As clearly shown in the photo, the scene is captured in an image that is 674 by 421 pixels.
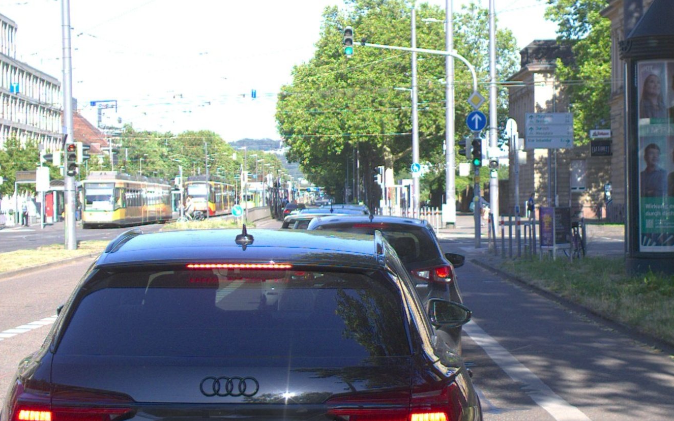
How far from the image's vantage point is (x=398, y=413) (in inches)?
235

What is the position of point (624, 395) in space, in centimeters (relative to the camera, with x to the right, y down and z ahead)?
(241, 154, 1461)

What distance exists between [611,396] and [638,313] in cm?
807

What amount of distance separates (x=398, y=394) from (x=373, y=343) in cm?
20

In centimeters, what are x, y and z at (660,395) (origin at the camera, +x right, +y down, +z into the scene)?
(270, 154, 1458)

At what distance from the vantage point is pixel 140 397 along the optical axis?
19.4ft

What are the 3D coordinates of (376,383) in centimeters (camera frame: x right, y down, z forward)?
(14, 59, 595)

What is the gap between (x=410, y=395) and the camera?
594 cm

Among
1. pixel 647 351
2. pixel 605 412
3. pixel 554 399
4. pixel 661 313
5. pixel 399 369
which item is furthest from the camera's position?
pixel 661 313

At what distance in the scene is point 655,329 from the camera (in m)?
20.7

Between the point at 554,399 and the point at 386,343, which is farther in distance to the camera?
the point at 554,399

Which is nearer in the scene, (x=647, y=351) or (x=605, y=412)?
(x=605, y=412)

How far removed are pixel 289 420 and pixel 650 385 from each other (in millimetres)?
10142

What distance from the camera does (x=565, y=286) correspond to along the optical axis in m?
29.4

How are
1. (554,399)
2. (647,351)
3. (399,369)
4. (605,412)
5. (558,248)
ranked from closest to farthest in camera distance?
(399,369), (605,412), (554,399), (647,351), (558,248)

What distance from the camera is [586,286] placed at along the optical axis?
28953mm

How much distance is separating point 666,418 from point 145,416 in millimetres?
7642

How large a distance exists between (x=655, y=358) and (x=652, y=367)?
1.28 m

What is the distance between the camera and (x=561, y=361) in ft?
58.1

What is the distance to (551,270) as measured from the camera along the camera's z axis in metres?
33.5

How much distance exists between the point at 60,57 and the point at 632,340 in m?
33.1

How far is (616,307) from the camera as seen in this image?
78.5ft

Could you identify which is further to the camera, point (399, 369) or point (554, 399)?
point (554, 399)
